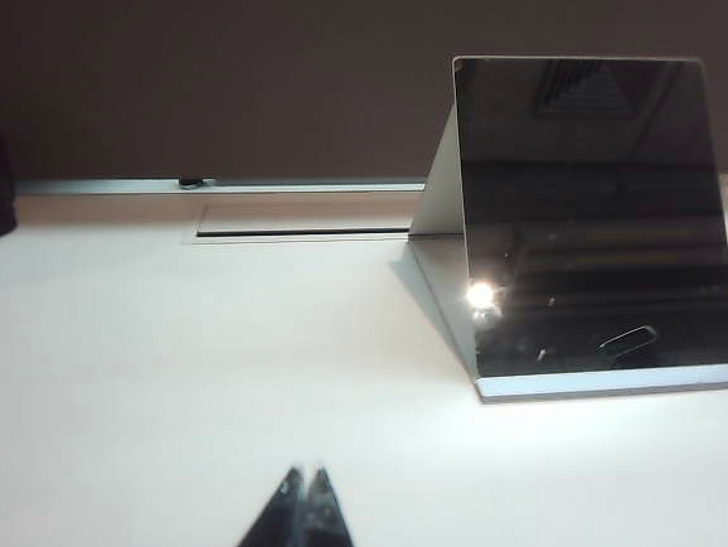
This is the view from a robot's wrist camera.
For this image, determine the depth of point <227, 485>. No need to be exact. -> I'd say 30cm.
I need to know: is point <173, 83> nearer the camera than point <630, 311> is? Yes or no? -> no
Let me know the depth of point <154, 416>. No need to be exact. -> Point <154, 416> sits about 35cm away.
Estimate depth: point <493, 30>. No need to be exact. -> I'd estimate 65cm.
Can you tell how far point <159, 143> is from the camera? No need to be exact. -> Looks like 68cm.
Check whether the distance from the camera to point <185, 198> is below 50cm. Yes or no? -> no
